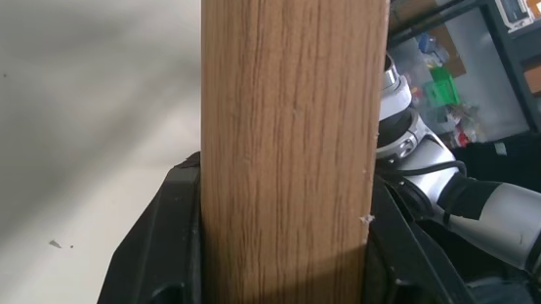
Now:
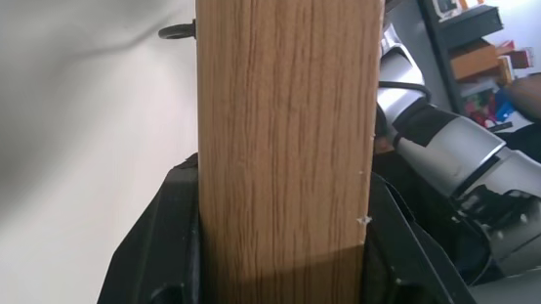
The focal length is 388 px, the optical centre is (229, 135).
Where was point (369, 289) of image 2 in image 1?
on the gripper
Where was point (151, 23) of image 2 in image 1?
hidden
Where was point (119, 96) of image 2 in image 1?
[178, 147]
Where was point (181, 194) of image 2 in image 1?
on the gripper
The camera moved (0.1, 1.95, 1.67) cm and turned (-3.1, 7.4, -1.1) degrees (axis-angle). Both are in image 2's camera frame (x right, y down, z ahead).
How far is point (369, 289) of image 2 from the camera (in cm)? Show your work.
Same point in image 1: it moves with the camera, so can't triangulate
Depth ≈ 6.4 cm
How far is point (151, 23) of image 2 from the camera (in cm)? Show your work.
Same point in image 1: hidden, so can't triangulate
Depth ≈ 33.2 cm
